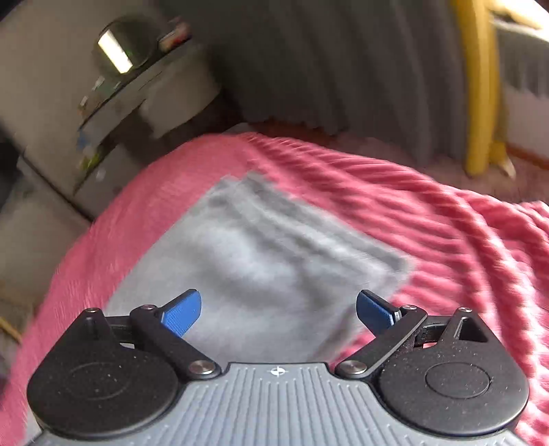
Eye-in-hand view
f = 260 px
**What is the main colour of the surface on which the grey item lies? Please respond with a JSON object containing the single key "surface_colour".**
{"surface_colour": "red"}

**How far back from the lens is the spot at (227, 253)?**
28 centimeters

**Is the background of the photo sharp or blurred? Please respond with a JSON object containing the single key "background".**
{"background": "blurred"}

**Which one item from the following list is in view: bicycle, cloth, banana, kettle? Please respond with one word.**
Cloth

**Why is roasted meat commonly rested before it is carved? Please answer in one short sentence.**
Resting helps the meat to retain more of its juices when it is cut.

